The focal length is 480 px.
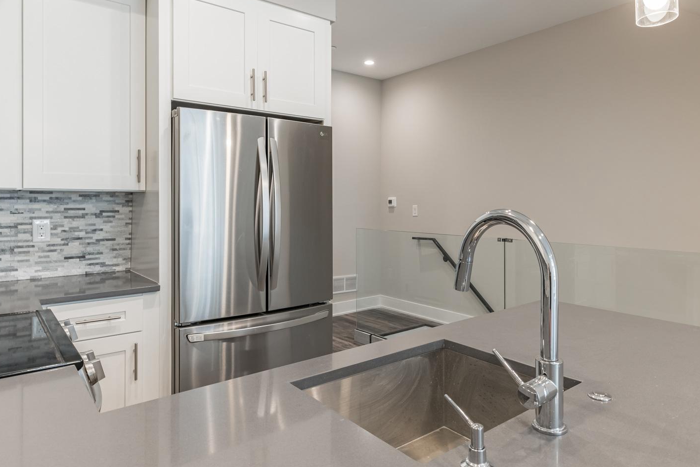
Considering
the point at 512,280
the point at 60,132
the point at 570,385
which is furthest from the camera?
the point at 512,280

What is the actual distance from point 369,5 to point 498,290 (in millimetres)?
2182

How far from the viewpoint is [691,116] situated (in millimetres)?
2971

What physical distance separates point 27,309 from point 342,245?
3.52m

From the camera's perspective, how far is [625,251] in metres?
2.60

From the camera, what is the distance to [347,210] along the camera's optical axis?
5169 millimetres

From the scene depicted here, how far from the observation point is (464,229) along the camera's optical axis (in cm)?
457

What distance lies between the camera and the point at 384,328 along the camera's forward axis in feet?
10.9

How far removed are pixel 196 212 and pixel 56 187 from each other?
0.64 meters

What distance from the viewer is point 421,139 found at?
5027mm

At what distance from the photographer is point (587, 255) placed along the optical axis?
8.99 feet

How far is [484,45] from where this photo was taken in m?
4.20

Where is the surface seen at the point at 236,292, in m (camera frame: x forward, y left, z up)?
(2.30, 0.53, -0.27)

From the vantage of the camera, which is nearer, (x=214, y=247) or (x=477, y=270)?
(x=214, y=247)

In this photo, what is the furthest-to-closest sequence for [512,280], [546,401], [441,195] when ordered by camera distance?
[441,195]
[512,280]
[546,401]

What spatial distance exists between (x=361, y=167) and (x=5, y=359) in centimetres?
436

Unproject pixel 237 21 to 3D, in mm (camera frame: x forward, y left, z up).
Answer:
(2354, 557, 1057)

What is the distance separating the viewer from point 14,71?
82.9 inches

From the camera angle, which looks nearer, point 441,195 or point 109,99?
point 109,99

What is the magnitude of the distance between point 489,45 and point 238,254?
319 centimetres

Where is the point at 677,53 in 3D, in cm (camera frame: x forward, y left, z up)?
(300, -218, 119)

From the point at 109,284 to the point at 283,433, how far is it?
67.9 inches
